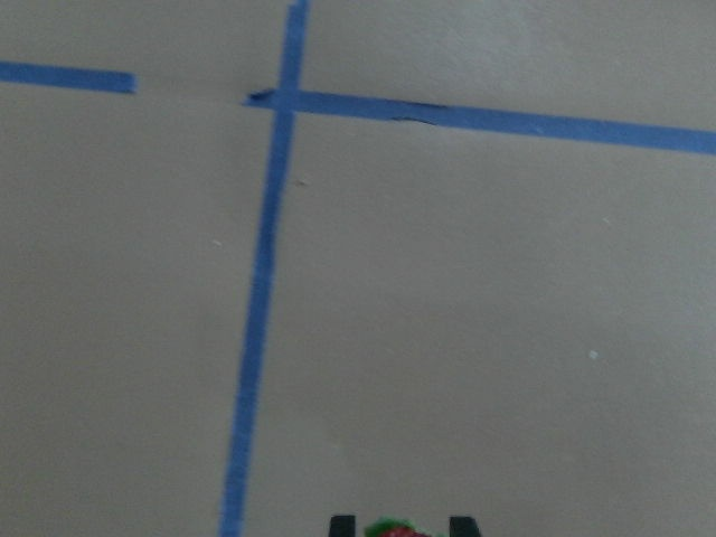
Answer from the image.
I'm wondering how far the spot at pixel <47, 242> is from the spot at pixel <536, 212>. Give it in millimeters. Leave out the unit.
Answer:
222
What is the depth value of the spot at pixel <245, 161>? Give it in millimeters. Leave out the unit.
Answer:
236
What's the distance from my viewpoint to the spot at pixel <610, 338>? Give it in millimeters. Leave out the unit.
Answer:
220
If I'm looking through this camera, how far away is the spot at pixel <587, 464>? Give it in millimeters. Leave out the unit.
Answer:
216
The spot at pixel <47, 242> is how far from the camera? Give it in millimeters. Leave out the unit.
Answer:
238
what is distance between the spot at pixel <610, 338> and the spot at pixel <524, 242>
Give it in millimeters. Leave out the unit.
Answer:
54
